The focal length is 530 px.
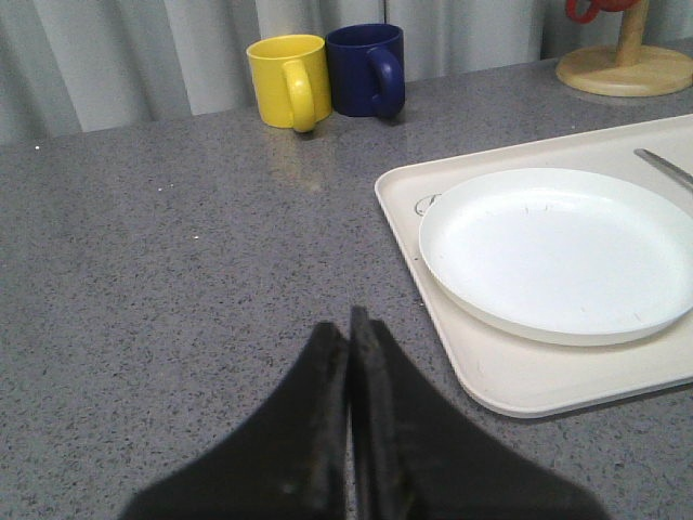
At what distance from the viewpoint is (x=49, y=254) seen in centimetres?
44.8

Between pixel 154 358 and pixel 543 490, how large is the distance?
12.46 inches

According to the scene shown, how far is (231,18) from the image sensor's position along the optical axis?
638mm

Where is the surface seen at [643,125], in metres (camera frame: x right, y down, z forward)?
(0.280, -0.105, 0.506)

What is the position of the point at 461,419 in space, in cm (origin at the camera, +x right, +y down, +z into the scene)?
(1.7, 2.7, 7.9)

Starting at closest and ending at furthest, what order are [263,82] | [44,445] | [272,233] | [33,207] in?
[44,445] → [272,233] → [33,207] → [263,82]

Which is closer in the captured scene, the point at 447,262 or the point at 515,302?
the point at 515,302

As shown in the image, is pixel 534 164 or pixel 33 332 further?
pixel 534 164

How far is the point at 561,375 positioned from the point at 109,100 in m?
0.60

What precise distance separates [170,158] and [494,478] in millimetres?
563

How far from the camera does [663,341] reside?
1.009 feet

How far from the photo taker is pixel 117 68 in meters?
0.64

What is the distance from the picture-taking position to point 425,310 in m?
0.35

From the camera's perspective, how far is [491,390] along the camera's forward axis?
292 millimetres

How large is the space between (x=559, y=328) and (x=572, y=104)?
352 mm

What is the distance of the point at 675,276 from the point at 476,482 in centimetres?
34.2

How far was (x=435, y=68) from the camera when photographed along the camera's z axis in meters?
0.70

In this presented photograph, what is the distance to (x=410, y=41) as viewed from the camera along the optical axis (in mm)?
662

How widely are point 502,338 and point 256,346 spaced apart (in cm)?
15.3

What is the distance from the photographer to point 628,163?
18.49 inches

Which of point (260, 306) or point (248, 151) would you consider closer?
point (260, 306)

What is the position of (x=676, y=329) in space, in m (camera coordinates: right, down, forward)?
(0.193, 0.055, 0.314)

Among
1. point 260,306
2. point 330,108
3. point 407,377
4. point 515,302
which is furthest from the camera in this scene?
point 330,108
